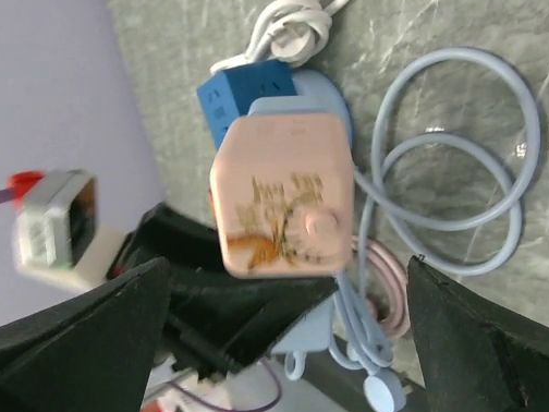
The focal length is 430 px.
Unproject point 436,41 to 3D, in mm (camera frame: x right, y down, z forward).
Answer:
(104, -105, 270)

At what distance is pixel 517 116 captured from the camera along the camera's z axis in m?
0.244

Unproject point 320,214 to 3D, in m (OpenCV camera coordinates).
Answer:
(0.019, 0.003, 0.172)

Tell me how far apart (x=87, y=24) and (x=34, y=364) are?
796mm

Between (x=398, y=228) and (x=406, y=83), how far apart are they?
0.120m

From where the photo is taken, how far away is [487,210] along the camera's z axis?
26.9cm

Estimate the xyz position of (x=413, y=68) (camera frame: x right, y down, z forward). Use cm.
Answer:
(9.3, -9.2, 28.3)

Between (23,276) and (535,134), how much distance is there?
803mm

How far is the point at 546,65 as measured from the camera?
8.75 inches

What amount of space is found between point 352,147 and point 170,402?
984mm

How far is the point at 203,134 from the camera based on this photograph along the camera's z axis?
23.64 inches

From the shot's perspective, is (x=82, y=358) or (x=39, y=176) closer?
(x=82, y=358)

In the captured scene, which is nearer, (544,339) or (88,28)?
(544,339)

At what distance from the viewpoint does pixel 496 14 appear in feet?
0.768

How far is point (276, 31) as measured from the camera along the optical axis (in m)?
0.325

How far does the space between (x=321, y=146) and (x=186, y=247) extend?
5.72 inches

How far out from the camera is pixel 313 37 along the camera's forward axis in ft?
1.065

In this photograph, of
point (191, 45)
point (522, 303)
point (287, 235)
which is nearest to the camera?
point (287, 235)

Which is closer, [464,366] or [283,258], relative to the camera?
[464,366]

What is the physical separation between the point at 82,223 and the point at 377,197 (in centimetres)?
22.3

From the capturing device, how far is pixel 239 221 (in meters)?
0.176

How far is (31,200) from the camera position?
0.738 ft

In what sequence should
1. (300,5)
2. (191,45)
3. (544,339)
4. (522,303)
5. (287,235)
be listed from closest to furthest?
1. (544,339)
2. (287,235)
3. (522,303)
4. (300,5)
5. (191,45)
